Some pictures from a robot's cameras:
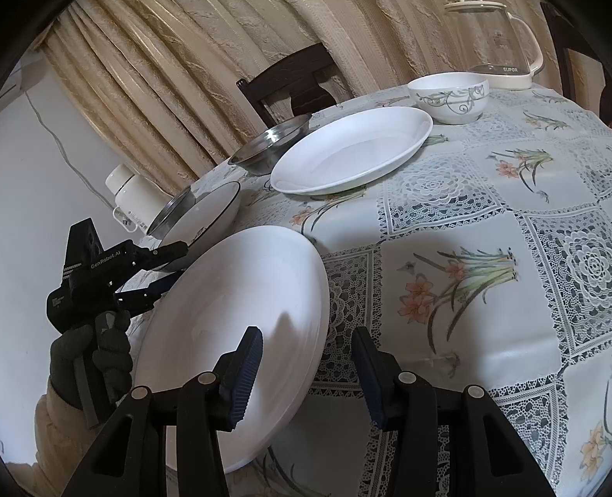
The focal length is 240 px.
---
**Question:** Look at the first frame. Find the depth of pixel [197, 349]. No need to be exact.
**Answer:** 16 centimetres

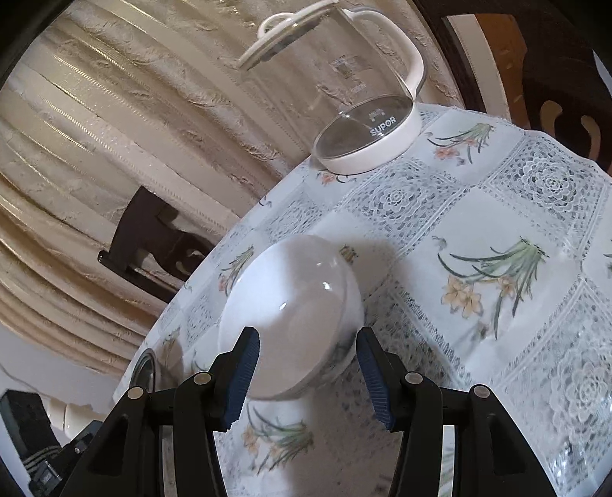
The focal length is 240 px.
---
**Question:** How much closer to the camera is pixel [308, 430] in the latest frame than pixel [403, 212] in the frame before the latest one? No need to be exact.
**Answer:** 4 centimetres

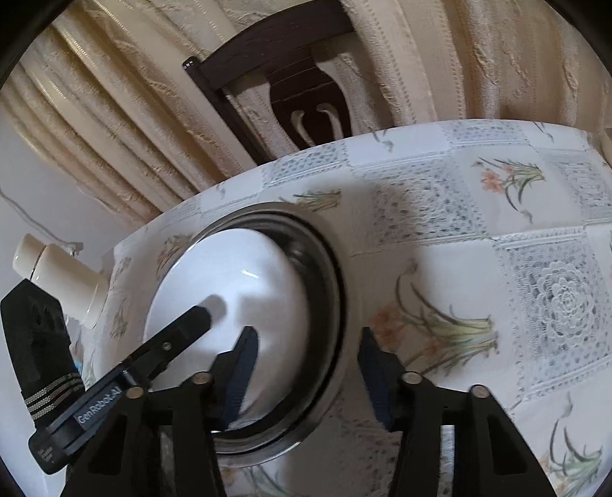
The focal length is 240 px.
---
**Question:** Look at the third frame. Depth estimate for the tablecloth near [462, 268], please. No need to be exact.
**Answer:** 13 centimetres

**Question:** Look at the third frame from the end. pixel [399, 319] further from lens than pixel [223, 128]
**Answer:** no

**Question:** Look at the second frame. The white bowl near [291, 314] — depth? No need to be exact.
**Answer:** 19 centimetres

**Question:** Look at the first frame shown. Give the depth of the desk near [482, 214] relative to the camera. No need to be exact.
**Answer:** 13 centimetres

